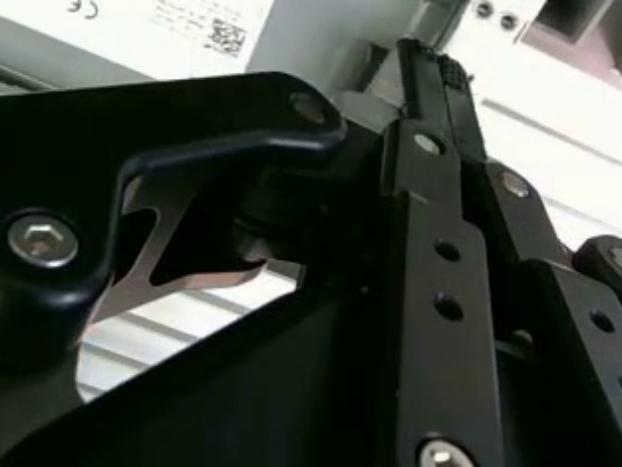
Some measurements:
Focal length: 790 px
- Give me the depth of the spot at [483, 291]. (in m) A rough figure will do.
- Estimated at 0.09 m.
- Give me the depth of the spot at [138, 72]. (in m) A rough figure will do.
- Estimated at 0.23 m.
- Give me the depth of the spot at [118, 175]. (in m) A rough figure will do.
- Estimated at 0.09 m.
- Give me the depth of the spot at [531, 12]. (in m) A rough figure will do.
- Estimated at 0.19 m.
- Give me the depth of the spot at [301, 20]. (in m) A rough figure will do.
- Estimated at 0.21 m.
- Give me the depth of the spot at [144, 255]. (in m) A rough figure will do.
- Estimated at 0.10 m.
